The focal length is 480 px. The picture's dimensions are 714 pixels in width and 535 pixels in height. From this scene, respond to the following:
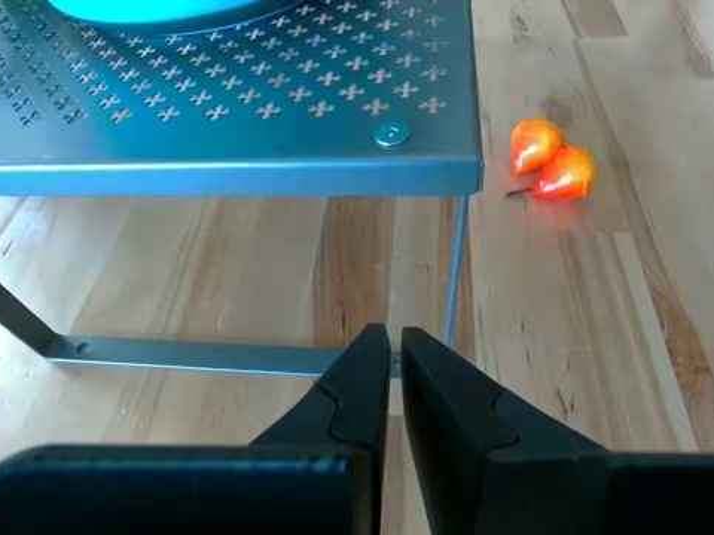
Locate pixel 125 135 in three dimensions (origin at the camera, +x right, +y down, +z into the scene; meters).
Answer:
(-0.069, -0.039, 0.141)

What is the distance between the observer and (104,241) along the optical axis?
0.309 metres

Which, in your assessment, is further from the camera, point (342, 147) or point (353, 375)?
point (342, 147)

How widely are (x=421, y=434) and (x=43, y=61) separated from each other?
18.7 centimetres

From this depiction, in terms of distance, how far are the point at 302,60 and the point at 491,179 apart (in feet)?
0.605

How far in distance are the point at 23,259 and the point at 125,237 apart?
0.069m

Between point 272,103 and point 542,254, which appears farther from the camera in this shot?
point 542,254

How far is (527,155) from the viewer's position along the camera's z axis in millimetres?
294

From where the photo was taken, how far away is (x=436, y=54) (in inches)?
5.84

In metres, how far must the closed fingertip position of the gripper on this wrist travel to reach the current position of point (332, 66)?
0.094

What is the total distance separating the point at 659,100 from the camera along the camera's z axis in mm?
336

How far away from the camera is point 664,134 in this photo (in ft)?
1.034

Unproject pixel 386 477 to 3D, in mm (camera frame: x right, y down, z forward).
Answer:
(12, 90, 205)

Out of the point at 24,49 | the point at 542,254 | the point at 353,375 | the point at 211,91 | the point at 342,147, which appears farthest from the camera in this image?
the point at 542,254

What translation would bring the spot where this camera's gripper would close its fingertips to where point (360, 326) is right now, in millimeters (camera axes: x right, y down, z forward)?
(-6, 11, 142)

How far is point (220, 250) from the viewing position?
0.294 m

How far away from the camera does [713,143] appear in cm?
30.6

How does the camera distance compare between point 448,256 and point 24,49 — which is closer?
point 24,49

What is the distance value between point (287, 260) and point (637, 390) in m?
0.189

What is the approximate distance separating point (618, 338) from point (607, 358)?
0.013 meters

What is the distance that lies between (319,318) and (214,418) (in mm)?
72

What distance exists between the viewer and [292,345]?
0.819ft

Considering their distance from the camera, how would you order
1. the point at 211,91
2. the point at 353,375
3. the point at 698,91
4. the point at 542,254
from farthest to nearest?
the point at 698,91 → the point at 542,254 → the point at 211,91 → the point at 353,375

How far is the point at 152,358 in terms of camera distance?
252 millimetres

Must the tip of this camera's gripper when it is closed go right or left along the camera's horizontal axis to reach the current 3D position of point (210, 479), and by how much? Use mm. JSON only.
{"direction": "left", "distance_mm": 18}

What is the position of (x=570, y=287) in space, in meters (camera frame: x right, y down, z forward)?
(0.111, 0.011, 0.253)

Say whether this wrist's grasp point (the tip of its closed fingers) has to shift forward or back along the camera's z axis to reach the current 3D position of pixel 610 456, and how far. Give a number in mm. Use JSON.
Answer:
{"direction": "back", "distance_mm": 74}
